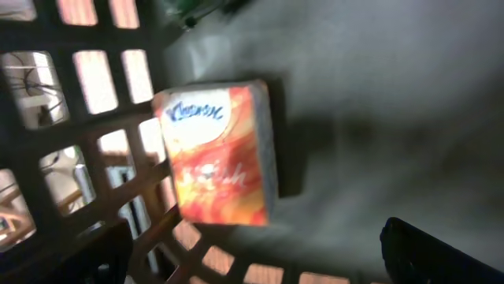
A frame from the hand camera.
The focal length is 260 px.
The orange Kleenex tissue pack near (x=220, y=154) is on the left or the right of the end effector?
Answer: Left
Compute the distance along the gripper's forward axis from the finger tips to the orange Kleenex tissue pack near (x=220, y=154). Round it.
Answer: 4 centimetres
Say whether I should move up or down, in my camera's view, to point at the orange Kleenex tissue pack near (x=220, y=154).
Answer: Up
